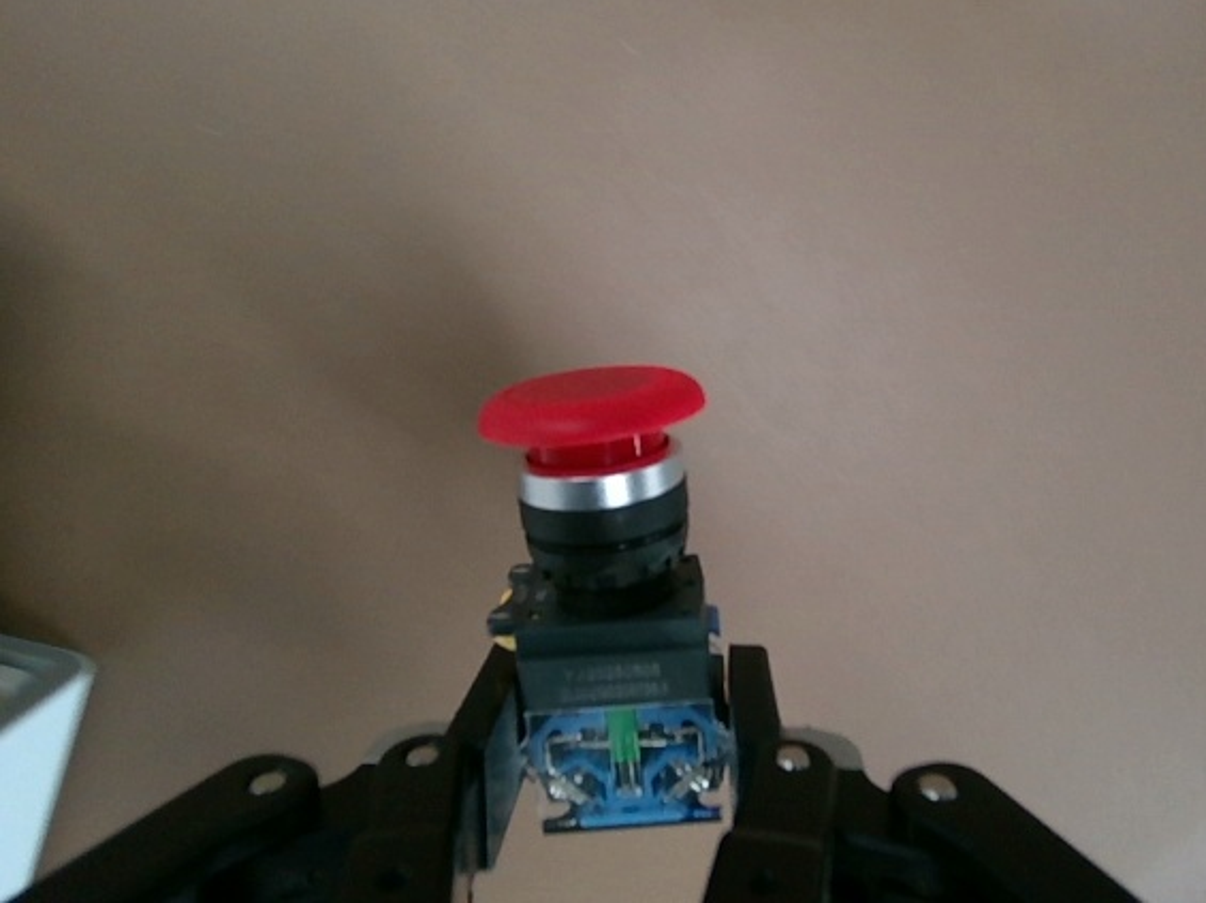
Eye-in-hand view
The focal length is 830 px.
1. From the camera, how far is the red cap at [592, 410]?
13.5 cm
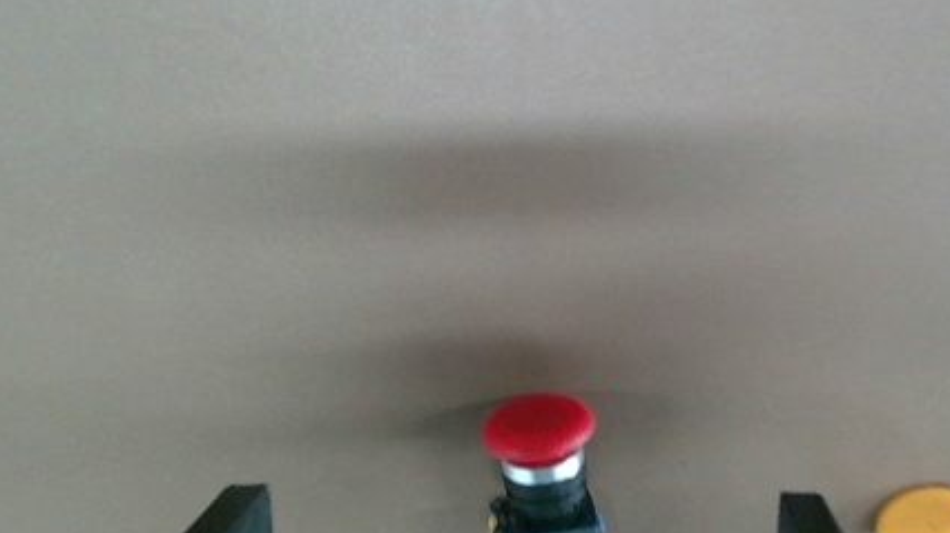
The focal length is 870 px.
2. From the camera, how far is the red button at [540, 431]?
29.0 cm
